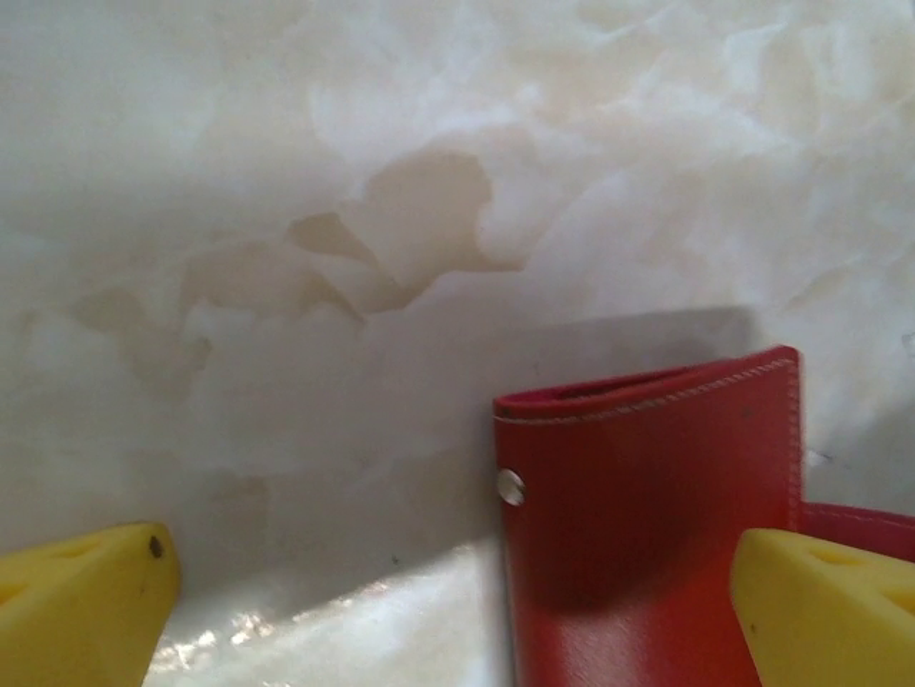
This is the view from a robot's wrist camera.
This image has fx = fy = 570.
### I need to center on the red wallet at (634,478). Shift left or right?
right

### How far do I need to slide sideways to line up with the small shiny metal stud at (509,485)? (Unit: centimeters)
right 1.1

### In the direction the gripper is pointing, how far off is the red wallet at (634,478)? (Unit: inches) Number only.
0.6

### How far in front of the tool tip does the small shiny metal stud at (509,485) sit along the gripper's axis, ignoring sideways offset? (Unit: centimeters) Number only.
1.5

